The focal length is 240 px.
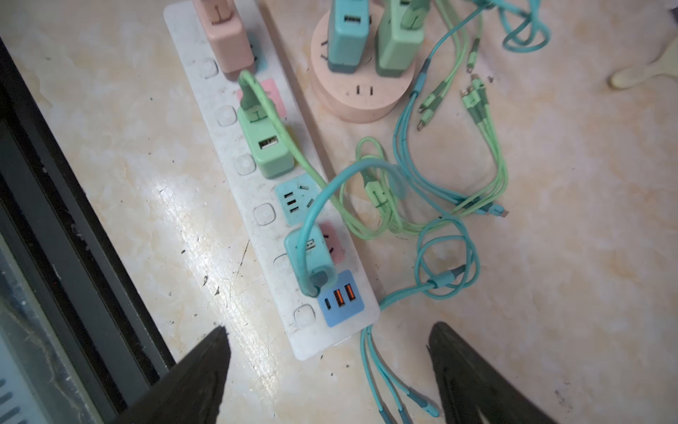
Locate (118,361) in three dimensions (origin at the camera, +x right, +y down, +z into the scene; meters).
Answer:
(-0.175, 0.125, 0.198)

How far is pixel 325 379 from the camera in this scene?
0.721 feet

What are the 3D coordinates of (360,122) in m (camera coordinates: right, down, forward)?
(0.032, -0.076, 0.242)

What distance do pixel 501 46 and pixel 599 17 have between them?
0.151m

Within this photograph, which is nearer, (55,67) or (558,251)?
(55,67)

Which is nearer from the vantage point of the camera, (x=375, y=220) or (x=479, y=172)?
(x=375, y=220)

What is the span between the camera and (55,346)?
0.190m

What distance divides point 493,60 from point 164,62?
0.351 metres

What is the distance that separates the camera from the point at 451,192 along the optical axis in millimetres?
243

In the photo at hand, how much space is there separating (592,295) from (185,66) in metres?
0.463

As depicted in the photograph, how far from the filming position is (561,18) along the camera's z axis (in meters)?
0.292

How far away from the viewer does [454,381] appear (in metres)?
0.081

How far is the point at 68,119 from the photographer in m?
0.212

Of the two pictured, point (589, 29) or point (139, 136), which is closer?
point (139, 136)

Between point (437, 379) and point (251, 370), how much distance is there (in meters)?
0.184

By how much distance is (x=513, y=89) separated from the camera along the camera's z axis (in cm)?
27.4

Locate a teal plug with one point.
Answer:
(308, 257)

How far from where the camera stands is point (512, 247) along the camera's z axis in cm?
25.5
